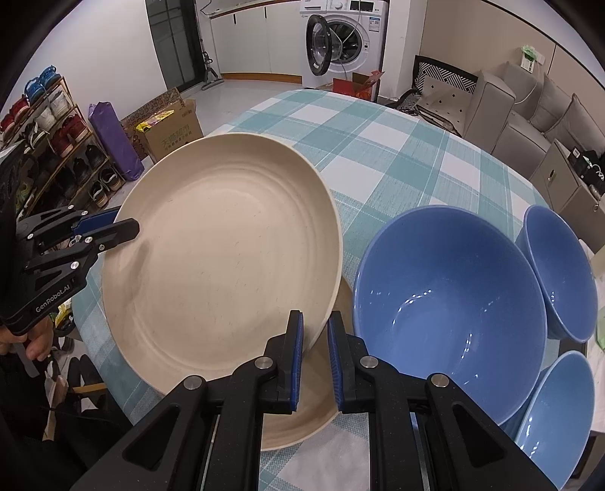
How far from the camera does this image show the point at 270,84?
161.5 centimetres

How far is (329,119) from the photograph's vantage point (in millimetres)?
383

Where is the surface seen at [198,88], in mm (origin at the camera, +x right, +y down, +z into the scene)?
(-1222, -1832, 1717)

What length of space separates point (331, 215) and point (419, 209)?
0.239ft

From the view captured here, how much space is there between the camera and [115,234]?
0.433 ft

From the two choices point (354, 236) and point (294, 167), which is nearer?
point (294, 167)

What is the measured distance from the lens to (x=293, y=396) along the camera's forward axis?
0.07 m

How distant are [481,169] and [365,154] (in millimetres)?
233

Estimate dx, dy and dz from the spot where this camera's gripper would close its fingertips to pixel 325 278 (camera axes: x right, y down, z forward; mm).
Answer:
(6, -27, 2)

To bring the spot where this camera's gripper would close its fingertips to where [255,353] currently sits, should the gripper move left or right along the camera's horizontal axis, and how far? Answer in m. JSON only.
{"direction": "left", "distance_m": 0.038}

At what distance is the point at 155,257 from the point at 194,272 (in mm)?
45

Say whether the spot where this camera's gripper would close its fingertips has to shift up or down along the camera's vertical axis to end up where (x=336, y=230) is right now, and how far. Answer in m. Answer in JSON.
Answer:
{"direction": "up", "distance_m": 0.054}

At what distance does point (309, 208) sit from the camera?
0.15 metres

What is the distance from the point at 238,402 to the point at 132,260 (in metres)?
0.17

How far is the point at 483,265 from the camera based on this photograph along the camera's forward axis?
16.7cm

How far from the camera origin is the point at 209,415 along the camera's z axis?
61 millimetres

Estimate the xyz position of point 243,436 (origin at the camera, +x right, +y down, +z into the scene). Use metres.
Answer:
(-0.018, 0.044, 0.044)

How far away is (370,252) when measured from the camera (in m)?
0.14

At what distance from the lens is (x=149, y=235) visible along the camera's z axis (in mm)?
164

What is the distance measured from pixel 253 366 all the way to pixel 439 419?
63mm

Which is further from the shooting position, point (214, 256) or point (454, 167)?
point (454, 167)

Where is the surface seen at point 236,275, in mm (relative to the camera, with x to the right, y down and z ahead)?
(-52, 9, 153)

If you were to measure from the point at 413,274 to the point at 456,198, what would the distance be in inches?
7.53

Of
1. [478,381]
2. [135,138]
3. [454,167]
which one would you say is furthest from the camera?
[135,138]

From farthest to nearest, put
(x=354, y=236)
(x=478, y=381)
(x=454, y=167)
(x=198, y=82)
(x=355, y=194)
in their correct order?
(x=198, y=82)
(x=454, y=167)
(x=355, y=194)
(x=354, y=236)
(x=478, y=381)

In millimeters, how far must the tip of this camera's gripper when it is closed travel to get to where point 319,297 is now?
16

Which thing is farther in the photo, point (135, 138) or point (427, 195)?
point (135, 138)
